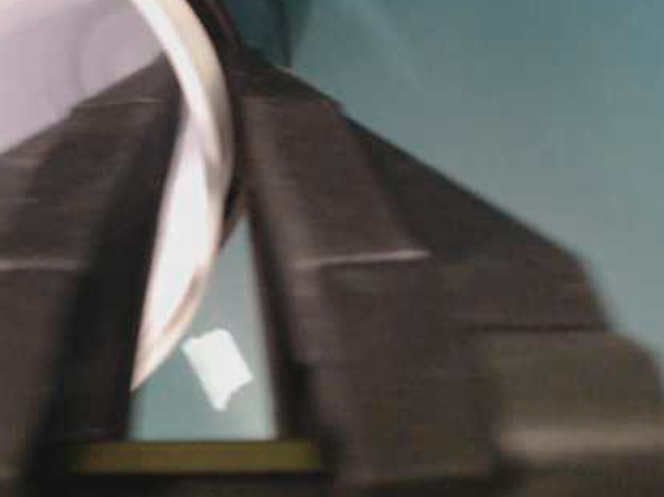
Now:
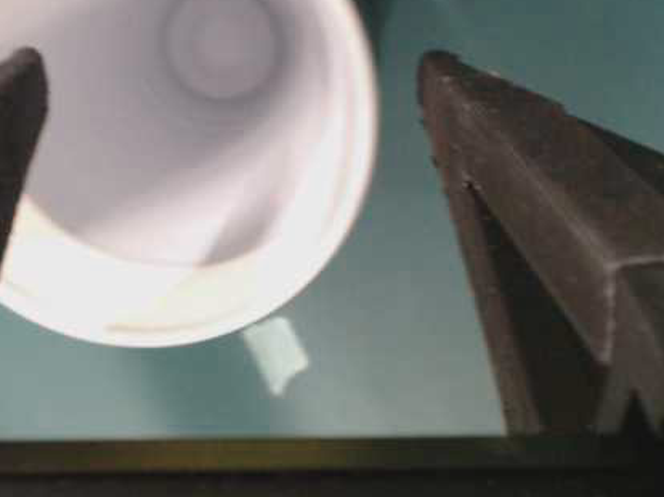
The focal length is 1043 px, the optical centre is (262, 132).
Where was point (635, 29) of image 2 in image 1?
[566, 35]
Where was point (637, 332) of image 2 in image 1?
on the gripper
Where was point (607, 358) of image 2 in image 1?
on the gripper
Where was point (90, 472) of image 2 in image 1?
on the gripper
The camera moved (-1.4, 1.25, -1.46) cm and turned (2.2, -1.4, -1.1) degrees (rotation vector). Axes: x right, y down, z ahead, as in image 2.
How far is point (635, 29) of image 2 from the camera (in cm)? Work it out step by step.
Same point in image 1: (566, 35)
Lens distortion: small
Corrected for the turn = (566, 35) rotated by (-2.2, 1.4, 1.1) degrees = (594, 81)
Disparity in y = 81 − 29 = 52 px
Pixels from centre = 81 − 132 = -51 px
Depth = (focal length × move down − pixels from centre × move ahead) / disparity = (1043 × 1.25 − (-51) × (-1.46)) / 52 = (1303.75 − 74.46) / 52 = 1229.29 / 52 = 23.6 cm
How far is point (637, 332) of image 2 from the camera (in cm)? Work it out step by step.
Same point in image 1: it moves with the camera, so can't triangulate
Estimated depth ≈ 8.1 cm
